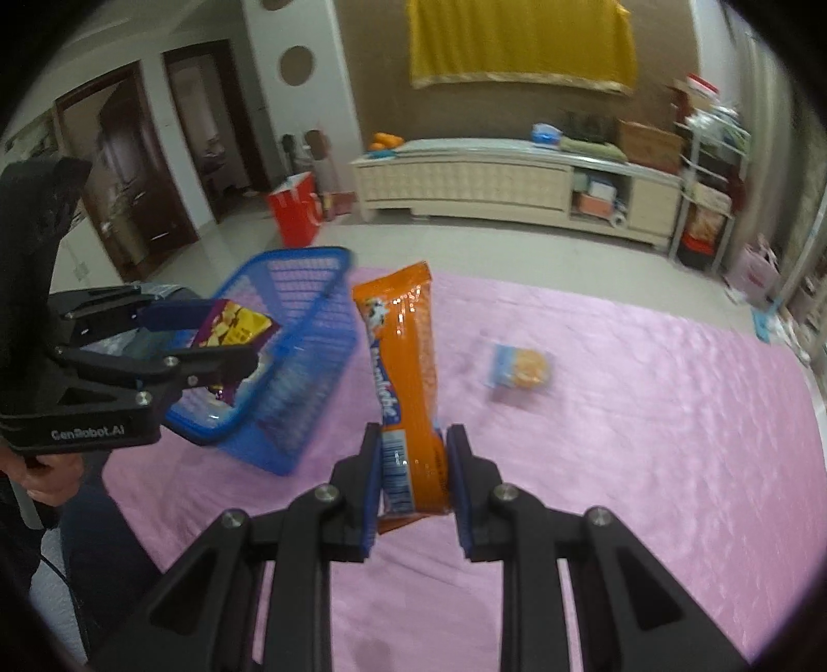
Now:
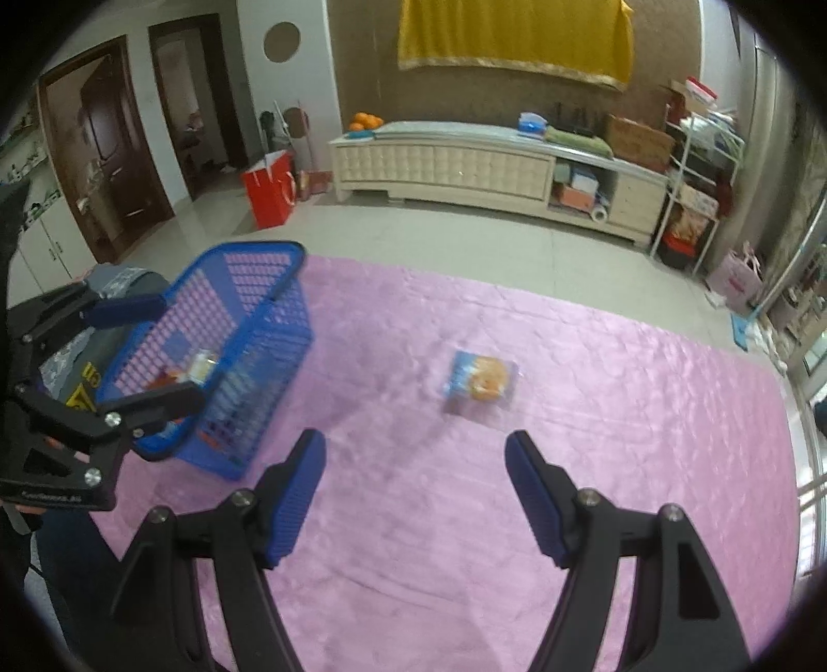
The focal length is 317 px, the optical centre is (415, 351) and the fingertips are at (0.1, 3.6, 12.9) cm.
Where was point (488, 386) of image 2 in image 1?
[530, 374]
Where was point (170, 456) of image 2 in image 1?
[221, 447]
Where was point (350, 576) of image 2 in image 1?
[403, 563]
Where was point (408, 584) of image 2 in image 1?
[459, 566]
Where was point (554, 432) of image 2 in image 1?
[593, 415]
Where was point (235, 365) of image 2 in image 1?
[284, 366]
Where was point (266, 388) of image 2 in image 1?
[314, 387]
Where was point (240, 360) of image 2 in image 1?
[287, 360]
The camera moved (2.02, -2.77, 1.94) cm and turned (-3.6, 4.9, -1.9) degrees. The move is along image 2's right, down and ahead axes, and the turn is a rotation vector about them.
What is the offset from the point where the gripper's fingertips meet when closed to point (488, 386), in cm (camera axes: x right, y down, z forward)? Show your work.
Match in image 1: (530, 374)
Lens distortion: small
Corrected for the turn = (530, 374) rotated by (3.6, -4.9, 1.9) degrees = (499, 357)
Parallax in y = 357 - 386 = -29 px
Pixels from centre = 357 - 351 = 6 px
Depth = (focal length · move down - pixels from centre · move ahead) / parallax = (317 · (-2.77) - 6 · 1.94) / (-29) = (-878.09 - 11.64) / (-29) = -889.73 / (-29) = 30.7 cm
Right of the camera ≈ 7.2 cm
Down from the camera ≈ 3.5 cm
From the fingertips = (right, down, depth) - fingertips = (7.2, 3.5, 30.7) - (0.1, 3.6, 12.9) = (7.1, -0.1, 17.8) cm
If I closed now, would that point be between the fingertips? no
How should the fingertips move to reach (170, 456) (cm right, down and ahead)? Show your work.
Match in image 1: (221, 447)
Lens distortion: too large to triangulate
Depth ≈ 17.3 cm
Right of the camera ≈ -18.2 cm
Down from the camera ≈ 7.8 cm
From the fingertips = (right, down, depth) - fingertips = (-18.2, 7.8, 17.3) - (0.1, 3.6, 12.9) = (-18.3, 4.2, 4.4) cm
If I closed now, would that point be between the fingertips? no
